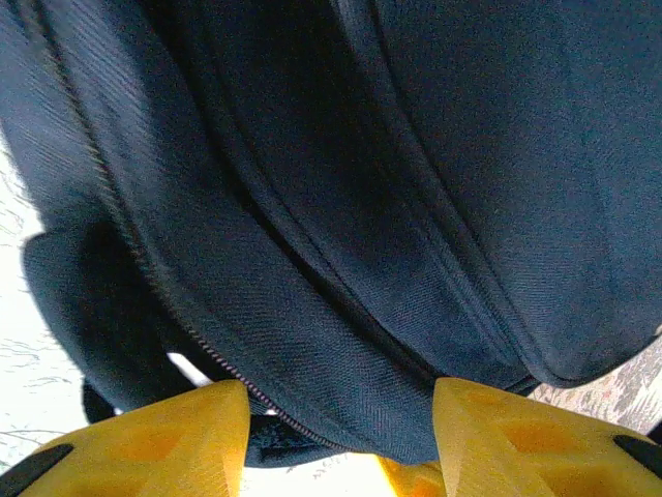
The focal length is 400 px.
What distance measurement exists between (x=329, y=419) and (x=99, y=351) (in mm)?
59

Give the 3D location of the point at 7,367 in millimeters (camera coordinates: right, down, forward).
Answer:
(-105, 38, 128)

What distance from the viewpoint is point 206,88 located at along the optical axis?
75 mm

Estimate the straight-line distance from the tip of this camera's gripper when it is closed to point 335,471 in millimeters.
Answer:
172

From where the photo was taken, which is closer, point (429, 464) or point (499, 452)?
point (499, 452)

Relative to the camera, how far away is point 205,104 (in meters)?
0.08

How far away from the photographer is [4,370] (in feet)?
0.42

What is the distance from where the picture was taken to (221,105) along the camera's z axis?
78mm

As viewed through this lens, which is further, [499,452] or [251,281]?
[251,281]

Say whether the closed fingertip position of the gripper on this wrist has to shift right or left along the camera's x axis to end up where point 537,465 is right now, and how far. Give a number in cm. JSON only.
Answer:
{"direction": "right", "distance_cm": 2.7}

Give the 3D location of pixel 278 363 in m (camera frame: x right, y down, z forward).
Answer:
(-0.013, 0.027, 0.093)

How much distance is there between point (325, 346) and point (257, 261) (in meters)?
0.03

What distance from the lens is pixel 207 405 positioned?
0.08 meters

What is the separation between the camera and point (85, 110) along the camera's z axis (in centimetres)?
6.3

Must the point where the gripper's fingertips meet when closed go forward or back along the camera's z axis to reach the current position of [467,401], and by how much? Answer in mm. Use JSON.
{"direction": "back", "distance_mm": 17}

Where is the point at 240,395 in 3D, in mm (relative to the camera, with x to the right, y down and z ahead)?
(-20, 32, 87)

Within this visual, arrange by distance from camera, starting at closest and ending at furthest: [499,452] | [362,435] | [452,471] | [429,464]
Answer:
[499,452]
[452,471]
[362,435]
[429,464]

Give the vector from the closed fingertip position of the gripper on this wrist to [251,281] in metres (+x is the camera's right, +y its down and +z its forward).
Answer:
(-0.019, -0.028, -0.007)

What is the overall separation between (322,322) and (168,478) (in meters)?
0.05

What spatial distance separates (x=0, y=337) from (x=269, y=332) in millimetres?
95

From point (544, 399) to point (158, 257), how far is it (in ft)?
1.22

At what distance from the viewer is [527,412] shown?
2.81 inches

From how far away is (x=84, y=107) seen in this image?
6.3cm

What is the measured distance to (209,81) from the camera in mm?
75

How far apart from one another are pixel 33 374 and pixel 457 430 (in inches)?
5.33

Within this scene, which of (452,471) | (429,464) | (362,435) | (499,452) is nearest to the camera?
(499,452)

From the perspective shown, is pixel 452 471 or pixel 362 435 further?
pixel 362 435
